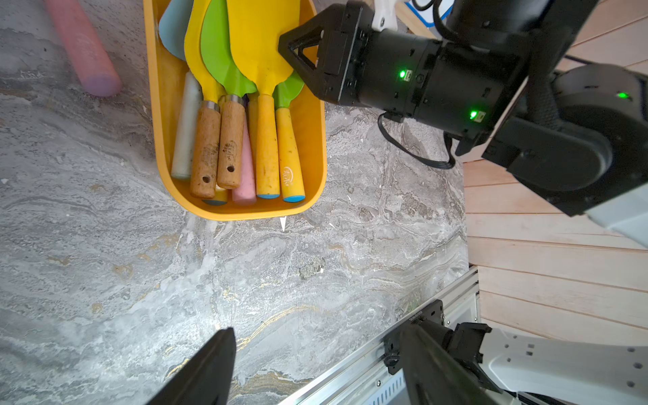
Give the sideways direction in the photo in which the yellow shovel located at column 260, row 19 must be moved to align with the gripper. right
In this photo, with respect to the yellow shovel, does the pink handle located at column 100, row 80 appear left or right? left
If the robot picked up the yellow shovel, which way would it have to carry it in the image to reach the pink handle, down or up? down
